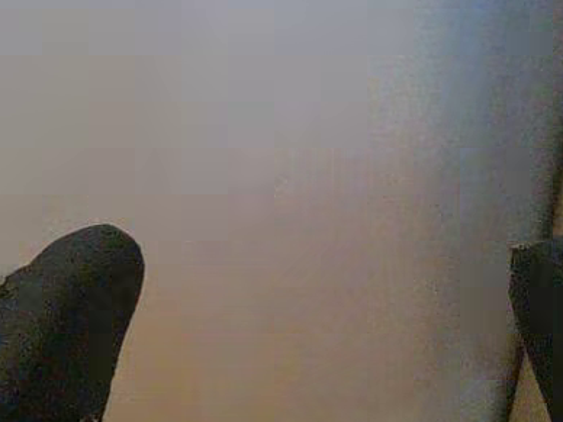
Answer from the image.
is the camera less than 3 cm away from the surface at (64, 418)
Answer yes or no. No.
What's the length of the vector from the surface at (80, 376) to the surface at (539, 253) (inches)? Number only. 2.7
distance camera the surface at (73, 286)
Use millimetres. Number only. 78
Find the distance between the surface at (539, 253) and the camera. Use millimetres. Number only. 93
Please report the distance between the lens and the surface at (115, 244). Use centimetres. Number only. 9.4
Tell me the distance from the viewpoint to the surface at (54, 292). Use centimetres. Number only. 7.6
